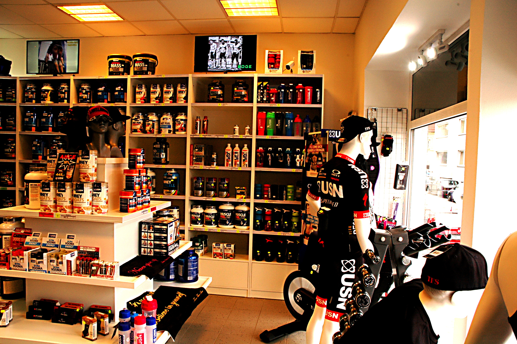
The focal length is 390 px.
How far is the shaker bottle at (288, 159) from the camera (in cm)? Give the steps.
Edges: (288, 148), (287, 168)
True span ≈ 23.1 cm
Span in pixels = √((288 − 287)² + (168 − 148)²) = 20 px
Distance = focal length × true span ÷ span in pixels = 390 × 23.1 ÷ 20 = 450.4 cm
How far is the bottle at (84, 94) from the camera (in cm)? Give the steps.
Edges: (85, 82), (85, 103)
True span ≈ 25.0 cm
Span in pixels = 103 − 82 = 21 px
Distance = focal length × true span ÷ span in pixels = 390 × 25.0 ÷ 21 = 464.3 cm
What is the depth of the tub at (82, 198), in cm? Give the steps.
Edges: (82, 182), (81, 214)
True span ≈ 22.8 cm
Span in pixels = √((82 − 81)² + (214 − 182)²) = 32 px
Distance = focal length × true span ÷ span in pixels = 390 × 22.8 ÷ 32 = 277.9 cm
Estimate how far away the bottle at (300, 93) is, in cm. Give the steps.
Edges: (300, 83), (299, 104)
True span ≈ 22.6 cm
Span in pixels = √((300 − 299)² + (104 − 83)²) = 21 px
Distance = focal length × true span ÷ span in pixels = 390 × 22.6 ÷ 21 = 419.7 cm
